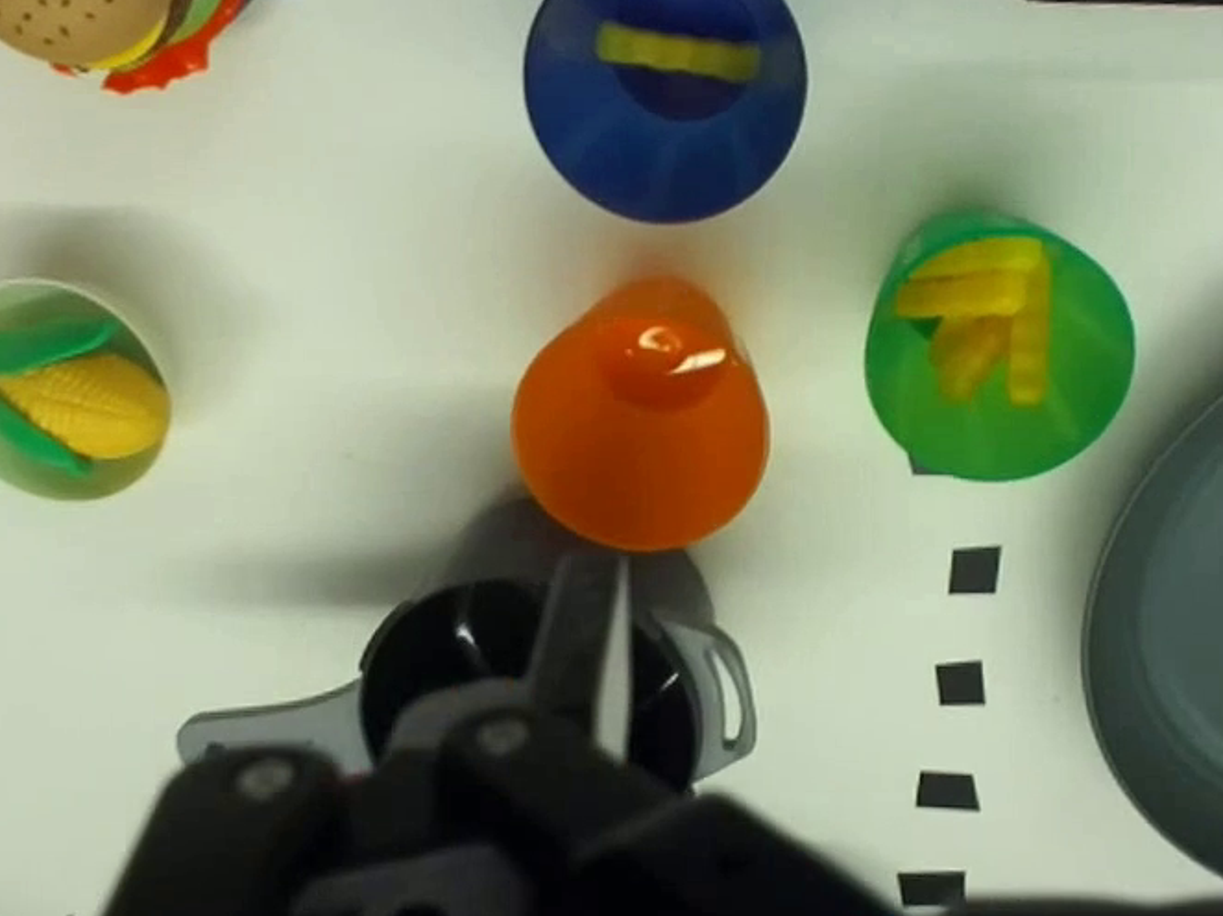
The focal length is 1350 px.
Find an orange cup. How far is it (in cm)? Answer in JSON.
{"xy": [641, 449], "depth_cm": 45.8}
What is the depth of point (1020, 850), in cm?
55.9
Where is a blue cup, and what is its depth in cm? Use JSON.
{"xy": [665, 163], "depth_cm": 42.4}
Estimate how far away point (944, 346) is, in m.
0.417
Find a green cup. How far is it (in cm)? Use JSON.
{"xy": [994, 434], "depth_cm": 41.1}
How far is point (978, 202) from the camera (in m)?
0.450
